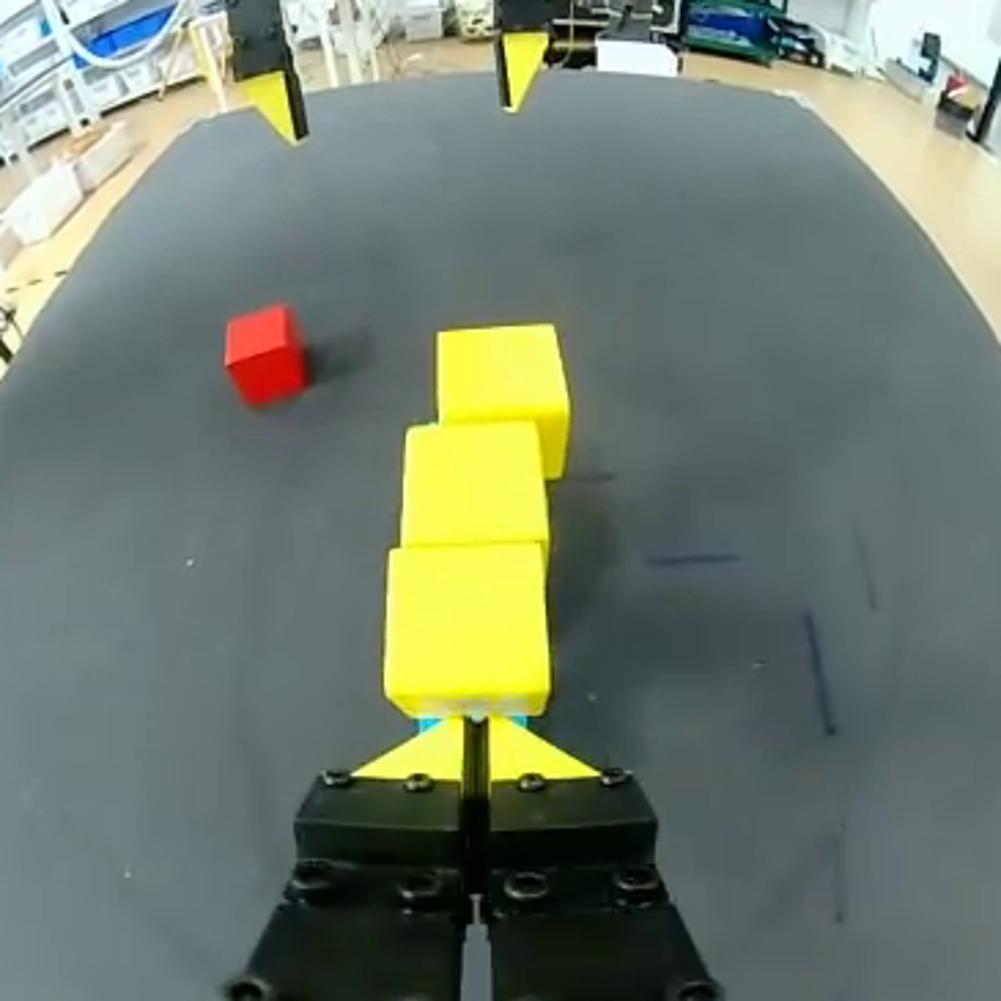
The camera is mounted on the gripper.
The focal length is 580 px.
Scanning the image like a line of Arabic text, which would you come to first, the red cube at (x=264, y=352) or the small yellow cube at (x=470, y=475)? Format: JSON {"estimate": "the small yellow cube"}
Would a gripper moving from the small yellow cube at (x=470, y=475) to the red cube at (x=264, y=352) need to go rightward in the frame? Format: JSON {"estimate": "no"}
